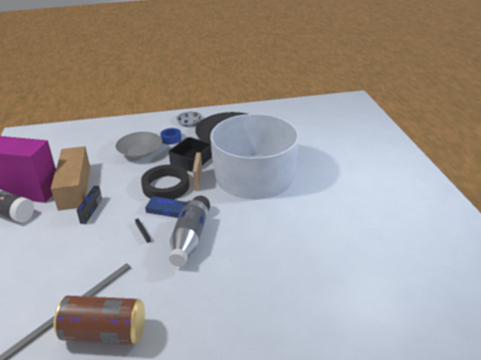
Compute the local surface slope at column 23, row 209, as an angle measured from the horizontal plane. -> around 90°
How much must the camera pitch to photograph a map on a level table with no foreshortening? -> around 54°
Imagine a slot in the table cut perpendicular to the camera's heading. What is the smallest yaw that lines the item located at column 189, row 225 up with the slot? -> around 82°
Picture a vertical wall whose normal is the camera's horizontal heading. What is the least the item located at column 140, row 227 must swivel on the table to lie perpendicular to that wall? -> around 29°
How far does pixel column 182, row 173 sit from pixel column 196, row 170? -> around 6 centimeters
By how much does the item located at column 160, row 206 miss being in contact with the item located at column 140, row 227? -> around 3 centimeters
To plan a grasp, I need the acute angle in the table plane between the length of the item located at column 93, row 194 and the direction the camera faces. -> around 11°
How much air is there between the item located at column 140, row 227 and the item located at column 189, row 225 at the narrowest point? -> around 5 centimeters
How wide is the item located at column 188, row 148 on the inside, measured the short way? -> around 7 centimeters
